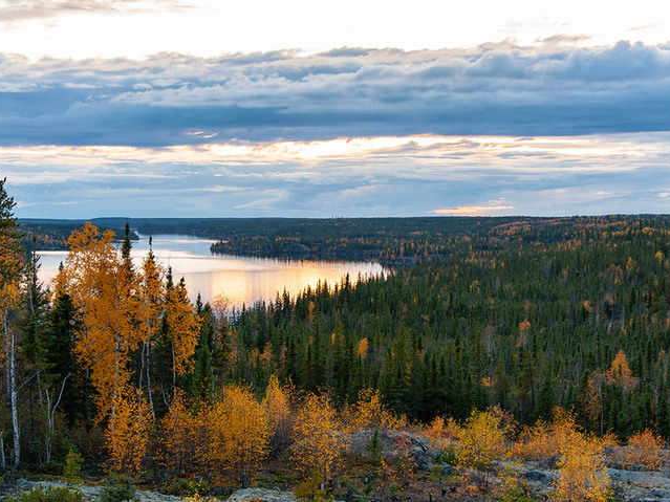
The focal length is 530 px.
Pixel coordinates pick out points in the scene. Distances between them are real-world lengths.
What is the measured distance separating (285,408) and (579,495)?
27205mm

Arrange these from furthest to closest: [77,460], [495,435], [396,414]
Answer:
[396,414] → [495,435] → [77,460]

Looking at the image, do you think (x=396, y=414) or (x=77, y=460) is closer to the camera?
(x=77, y=460)

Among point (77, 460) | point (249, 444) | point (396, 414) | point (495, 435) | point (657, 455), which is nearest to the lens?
point (77, 460)

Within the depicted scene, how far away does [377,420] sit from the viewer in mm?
66729

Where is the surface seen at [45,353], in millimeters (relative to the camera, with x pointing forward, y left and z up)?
(39576, 21948, -7798)

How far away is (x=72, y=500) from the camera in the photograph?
21.6 meters

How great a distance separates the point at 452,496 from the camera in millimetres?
39905

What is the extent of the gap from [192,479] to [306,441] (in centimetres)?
862

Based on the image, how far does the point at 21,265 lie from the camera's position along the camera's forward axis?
1214 inches

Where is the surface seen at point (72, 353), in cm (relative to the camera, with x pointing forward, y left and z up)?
(4114, 2064, -810)

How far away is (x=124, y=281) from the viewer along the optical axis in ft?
112

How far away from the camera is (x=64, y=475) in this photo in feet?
105

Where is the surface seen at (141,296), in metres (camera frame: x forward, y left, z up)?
(35.72, 13.22, -3.08)

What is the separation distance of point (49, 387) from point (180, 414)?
10.9 m

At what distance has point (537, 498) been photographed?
41435 mm

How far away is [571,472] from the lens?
37616 millimetres

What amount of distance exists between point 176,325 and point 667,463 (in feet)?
189

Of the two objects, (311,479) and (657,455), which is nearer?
(311,479)

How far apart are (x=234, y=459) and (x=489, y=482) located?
21043 mm

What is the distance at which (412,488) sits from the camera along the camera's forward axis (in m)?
41.4

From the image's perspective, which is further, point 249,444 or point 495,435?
point 495,435

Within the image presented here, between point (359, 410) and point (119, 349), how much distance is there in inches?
1563
